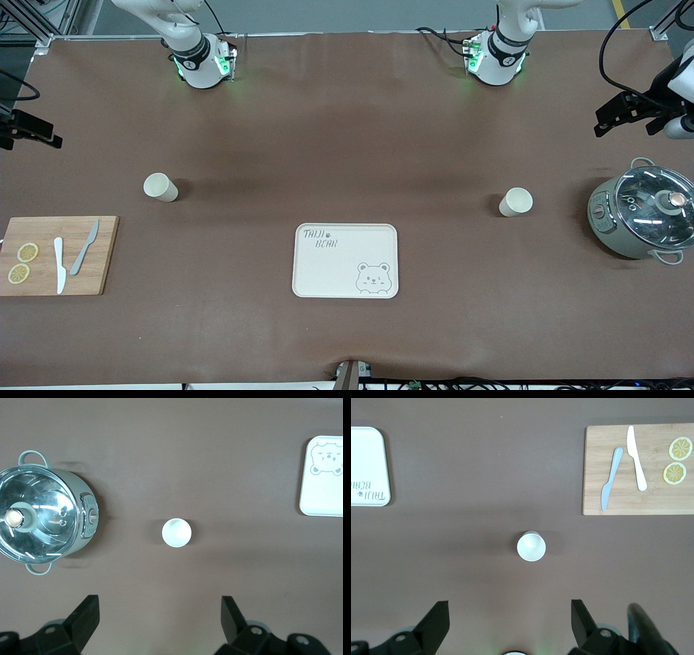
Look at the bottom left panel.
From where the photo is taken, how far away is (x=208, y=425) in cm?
58.4

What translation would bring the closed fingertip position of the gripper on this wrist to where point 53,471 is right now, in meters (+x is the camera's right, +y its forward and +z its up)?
(-0.278, 0.330, 0.201)

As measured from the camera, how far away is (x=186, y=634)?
677 mm

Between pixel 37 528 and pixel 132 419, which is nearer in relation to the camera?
pixel 37 528

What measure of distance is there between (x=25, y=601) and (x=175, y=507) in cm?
58.1

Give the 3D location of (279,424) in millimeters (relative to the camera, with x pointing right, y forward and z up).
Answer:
(297, 577, 294)

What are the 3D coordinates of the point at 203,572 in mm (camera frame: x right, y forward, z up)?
(94, 645, -137)

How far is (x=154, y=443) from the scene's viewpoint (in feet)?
1.95

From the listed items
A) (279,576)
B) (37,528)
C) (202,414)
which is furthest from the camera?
(279,576)

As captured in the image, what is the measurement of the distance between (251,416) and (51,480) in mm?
560

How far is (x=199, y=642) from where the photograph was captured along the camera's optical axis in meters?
0.68

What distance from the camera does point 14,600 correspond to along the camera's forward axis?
678mm

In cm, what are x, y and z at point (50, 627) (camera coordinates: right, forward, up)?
(-6.5, 10.9, -5.3)

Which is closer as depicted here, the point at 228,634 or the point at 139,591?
the point at 228,634

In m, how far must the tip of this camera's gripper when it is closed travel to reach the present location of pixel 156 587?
0.51

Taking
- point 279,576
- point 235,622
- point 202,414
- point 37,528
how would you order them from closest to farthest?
point 235,622, point 37,528, point 202,414, point 279,576

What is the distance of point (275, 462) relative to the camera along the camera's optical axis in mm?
592

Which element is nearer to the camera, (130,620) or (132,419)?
(132,419)

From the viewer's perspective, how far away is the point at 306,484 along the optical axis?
594 millimetres

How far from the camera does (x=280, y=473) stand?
596 mm

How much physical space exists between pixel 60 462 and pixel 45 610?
1.572 ft

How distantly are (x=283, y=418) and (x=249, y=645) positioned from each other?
0.66m

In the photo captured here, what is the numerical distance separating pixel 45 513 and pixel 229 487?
521mm

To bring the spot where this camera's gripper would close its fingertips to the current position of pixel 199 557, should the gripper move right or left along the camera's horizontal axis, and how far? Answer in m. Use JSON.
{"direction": "right", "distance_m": 0.090}

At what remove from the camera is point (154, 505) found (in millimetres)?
621

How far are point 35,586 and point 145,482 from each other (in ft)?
1.62

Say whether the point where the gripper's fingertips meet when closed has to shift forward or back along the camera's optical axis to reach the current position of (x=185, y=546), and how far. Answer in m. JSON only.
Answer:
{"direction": "forward", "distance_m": 0.471}
